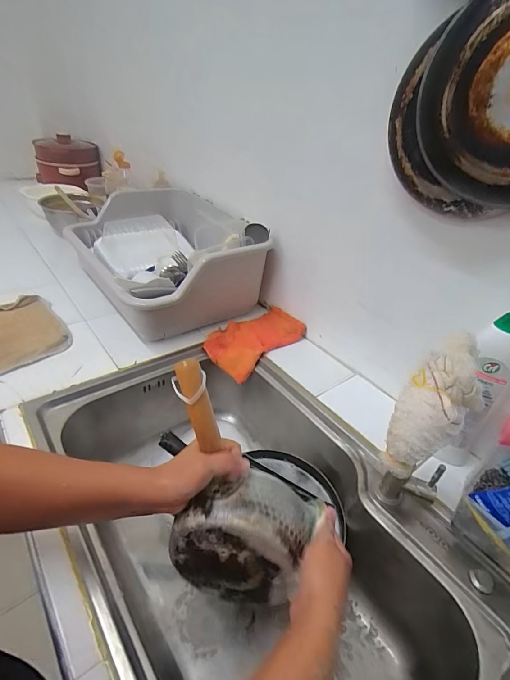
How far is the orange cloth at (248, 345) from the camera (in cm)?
81.2
